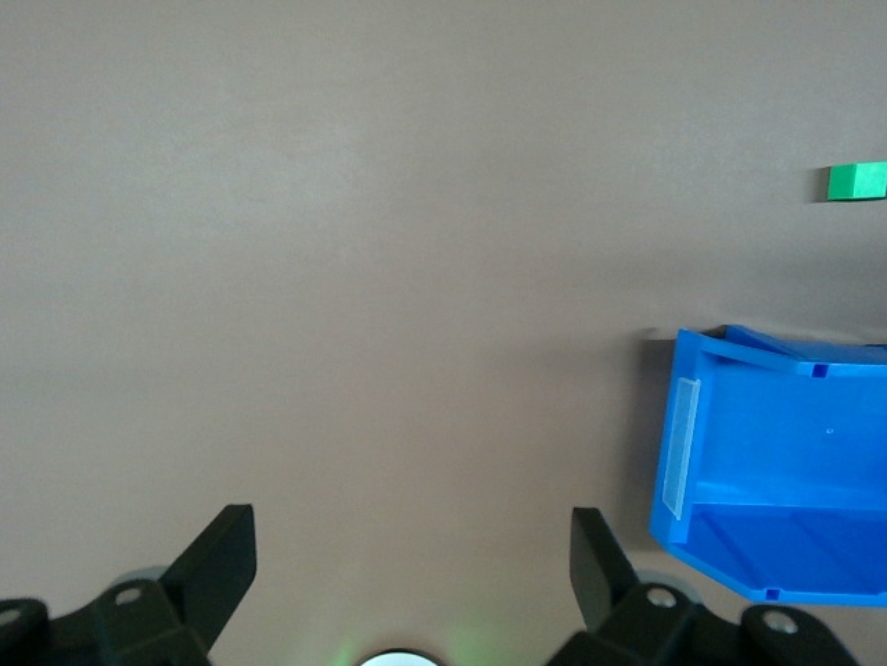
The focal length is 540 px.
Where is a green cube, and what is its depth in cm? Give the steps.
Location: (857, 183)
Edges: (855, 163), (856, 201)
Span in the image = sqrt((856 - 855)^2 + (201 - 163)^2) = 38 px
Actual span: about 3.6 cm
Distance = focal length * actual span / span in the image = 540 * 3.6 / 38 = 51.2 cm
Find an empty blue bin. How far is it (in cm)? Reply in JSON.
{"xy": [776, 416], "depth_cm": 61.3}
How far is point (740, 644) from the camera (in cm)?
9.8
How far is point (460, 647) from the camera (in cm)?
69.0
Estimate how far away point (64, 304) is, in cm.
60.5
